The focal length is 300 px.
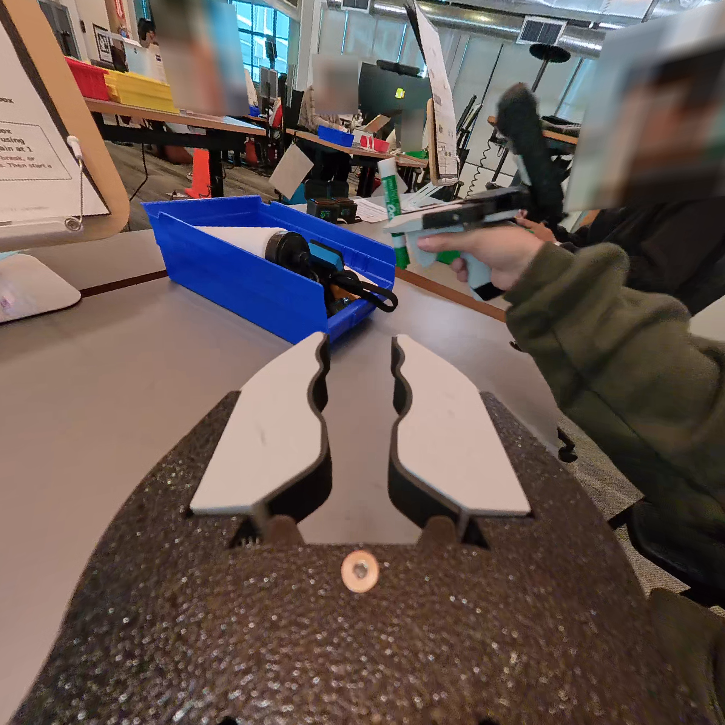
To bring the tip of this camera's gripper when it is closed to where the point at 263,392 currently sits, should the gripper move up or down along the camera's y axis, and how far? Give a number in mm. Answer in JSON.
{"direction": "down", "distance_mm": 20}

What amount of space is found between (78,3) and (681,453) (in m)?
8.504

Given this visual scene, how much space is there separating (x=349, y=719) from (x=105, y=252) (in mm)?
632

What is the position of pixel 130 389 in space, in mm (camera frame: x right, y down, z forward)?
(-221, 26, 290)

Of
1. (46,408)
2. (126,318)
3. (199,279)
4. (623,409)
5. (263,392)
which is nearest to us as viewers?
(263,392)

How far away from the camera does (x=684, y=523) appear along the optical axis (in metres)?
0.285

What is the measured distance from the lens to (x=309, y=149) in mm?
3149

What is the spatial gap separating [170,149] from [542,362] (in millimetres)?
5173

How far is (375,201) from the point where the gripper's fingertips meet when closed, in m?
1.245

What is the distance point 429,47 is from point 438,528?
4.415ft

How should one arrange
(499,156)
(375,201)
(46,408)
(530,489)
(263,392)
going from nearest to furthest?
(530,489) → (263,392) → (46,408) → (375,201) → (499,156)

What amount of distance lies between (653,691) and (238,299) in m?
0.432

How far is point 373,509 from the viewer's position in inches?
9.90

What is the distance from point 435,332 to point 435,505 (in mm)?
465

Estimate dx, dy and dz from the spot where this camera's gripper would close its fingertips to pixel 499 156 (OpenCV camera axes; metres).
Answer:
(1.624, -2.421, 3.455)

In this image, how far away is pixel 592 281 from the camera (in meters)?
0.278

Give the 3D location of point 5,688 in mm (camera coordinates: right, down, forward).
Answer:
(-169, 154, 144)

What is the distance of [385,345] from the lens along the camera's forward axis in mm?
444

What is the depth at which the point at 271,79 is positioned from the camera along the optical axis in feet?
13.052

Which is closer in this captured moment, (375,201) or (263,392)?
(263,392)

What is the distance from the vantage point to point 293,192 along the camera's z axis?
10.576ft

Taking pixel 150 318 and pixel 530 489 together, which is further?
pixel 150 318

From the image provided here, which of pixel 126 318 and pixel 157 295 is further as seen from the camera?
pixel 157 295

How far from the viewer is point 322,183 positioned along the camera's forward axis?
30.64 inches

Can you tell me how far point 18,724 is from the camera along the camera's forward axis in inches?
1.51

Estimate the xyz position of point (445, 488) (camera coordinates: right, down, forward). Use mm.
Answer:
(18, 27, 66)

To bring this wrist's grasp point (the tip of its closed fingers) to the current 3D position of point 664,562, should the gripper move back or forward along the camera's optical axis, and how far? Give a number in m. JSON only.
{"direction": "forward", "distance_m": 0.151}
